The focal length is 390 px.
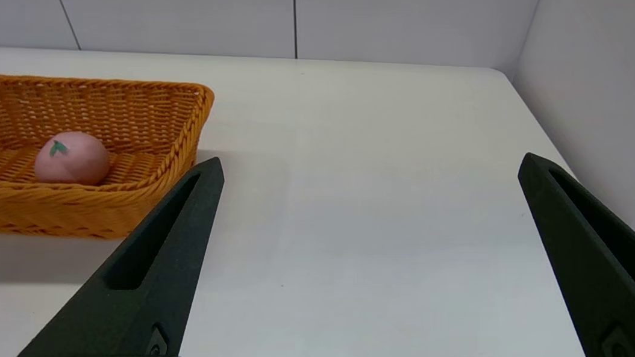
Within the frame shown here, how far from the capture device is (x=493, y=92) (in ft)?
2.084

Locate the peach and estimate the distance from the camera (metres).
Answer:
(72,158), 0.366 metres

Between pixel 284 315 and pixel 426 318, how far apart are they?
4.57 inches

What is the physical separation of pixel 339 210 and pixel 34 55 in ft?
1.952

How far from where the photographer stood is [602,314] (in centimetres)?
8.1

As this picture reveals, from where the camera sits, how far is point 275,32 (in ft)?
2.040

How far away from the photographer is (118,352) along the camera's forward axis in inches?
2.40

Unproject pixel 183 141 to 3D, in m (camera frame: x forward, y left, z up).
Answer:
(0.356, 0.124, 0.034)

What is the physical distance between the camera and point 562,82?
0.538 m

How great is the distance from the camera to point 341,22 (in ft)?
2.011

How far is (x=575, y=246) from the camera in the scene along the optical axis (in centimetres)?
9.2

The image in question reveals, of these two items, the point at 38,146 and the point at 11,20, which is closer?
the point at 38,146

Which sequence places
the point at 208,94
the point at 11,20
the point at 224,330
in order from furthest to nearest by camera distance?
1. the point at 11,20
2. the point at 208,94
3. the point at 224,330

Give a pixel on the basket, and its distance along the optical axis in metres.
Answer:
(146, 121), 0.424 metres

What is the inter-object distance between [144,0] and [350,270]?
52.3 centimetres

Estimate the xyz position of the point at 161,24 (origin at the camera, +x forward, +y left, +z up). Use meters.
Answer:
(0.607, 0.250, 0.248)

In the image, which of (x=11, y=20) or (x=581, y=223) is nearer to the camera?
(x=581, y=223)

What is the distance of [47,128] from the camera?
426 mm

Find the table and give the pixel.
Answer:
[370,218]

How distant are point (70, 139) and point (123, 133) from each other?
63 millimetres
